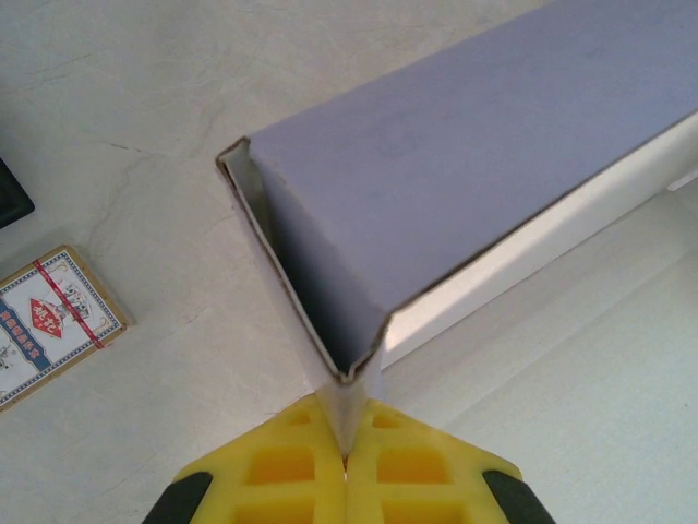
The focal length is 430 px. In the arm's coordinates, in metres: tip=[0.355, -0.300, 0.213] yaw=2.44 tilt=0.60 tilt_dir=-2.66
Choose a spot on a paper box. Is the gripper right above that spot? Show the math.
Paper box: at (59, 316)
Spot straight below the gripper: (270, 346)
Gap right in the picture ≈ -0.117 m
Gap up in the picture ≈ 0.022 m
Picture right, in the arm's axes = (cos(yaw), sin(yaw)) = (cos(2.44), sin(2.44)) = (-0.764, 0.645)
Picture up, in the arm's axes = (-sin(yaw), cos(yaw)) = (-0.645, -0.764)
Move = gap right × picture right + gap up × picture up = -0.117 × (-0.764, 0.645) + 0.022 × (-0.645, -0.764) = (0.075, -0.092) m
New position = tip + move = (0.355, -0.300) + (0.075, -0.092) = (0.430, -0.392) m
Length of the move = √(0.075² + (-0.092)²) = 0.119 m
Lined up (within 0.02 m)? 0.119 ≥ 0.02, so no
